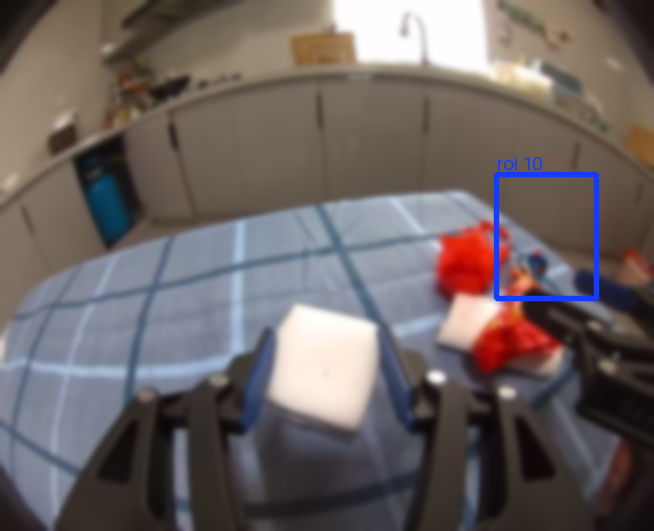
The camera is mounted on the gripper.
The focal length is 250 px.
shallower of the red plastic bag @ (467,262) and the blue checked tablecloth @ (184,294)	red plastic bag
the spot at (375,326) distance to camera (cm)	12.4
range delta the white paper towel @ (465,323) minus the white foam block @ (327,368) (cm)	4.5
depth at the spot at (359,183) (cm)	107.2
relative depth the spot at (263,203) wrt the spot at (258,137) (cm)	22.2
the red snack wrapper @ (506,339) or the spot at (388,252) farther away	spot at (388,252)
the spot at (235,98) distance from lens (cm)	89.8
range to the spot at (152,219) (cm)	147.2
